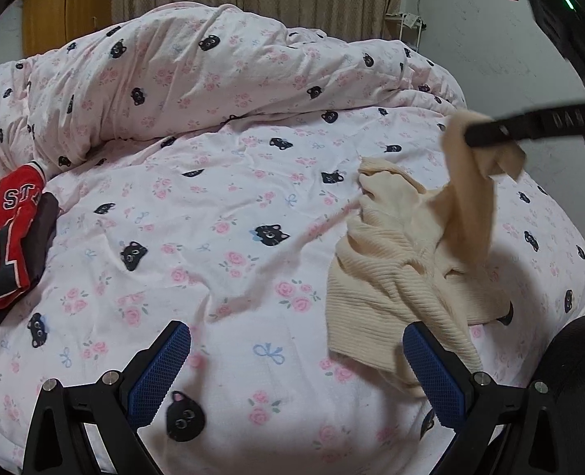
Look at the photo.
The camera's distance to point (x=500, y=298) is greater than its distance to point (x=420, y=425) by 6.2 cm.
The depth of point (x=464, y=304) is 16.9 cm.
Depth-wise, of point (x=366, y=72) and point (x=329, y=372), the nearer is point (x=329, y=372).
